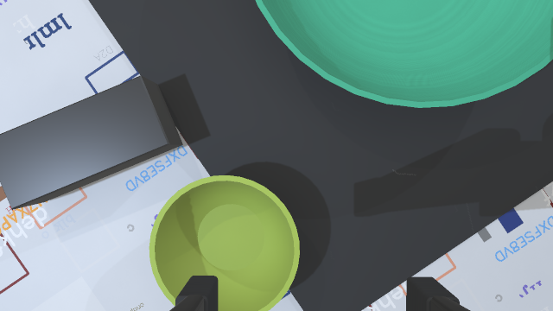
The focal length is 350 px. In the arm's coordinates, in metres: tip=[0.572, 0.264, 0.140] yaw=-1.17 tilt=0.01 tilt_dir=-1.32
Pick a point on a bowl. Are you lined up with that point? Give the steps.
Bowl: at (226, 243)
Where the gripper would land: (297, 241)
Error right in the picture: about -0.043 m
Error up in the picture: about -0.009 m
Picture right, in the arm's axes = (cos(yaw), sin(yaw)) = (cos(-1.17), sin(-1.17)) = (0.390, -0.921)
Picture up, in the arm's axes = (-sin(yaw), cos(yaw)) = (0.921, 0.390)
Move = error right * picture right + error up * picture up = -0.043 * (0.390, -0.921) + (-0.009) * (0.921, 0.390) = (-0.025, 0.036) m
Goal = tip + move = (0.572, 0.264) + (-0.025, 0.036) = (0.547, 0.300) m
Length of the move = sqrt((-0.025)^2 + 0.036^2) = 0.044 m
Lined up (within 0.02 m)? 0.044 >= 0.02, so no
